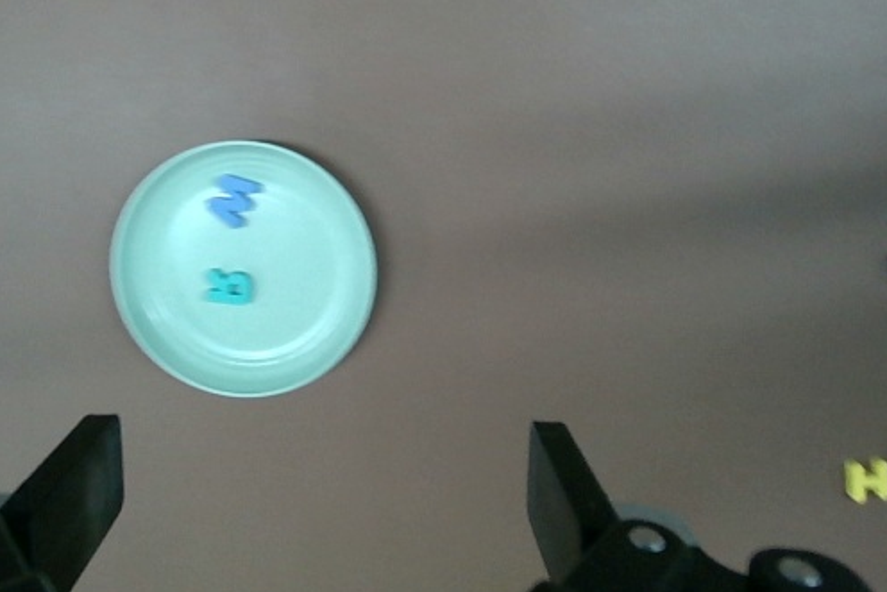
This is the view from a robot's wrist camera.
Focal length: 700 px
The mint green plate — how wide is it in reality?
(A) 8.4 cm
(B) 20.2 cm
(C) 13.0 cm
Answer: (B)
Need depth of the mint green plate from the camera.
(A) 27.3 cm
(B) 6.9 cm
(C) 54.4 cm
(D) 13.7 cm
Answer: (C)
